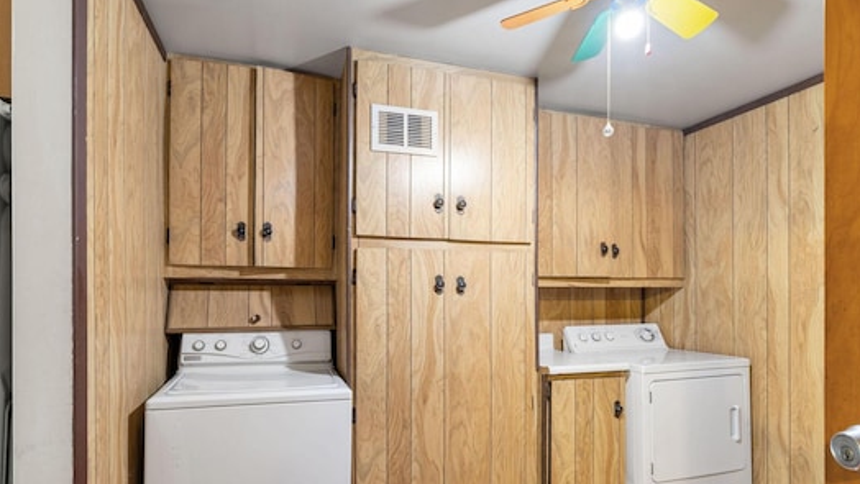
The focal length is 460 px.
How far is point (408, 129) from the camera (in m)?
2.054
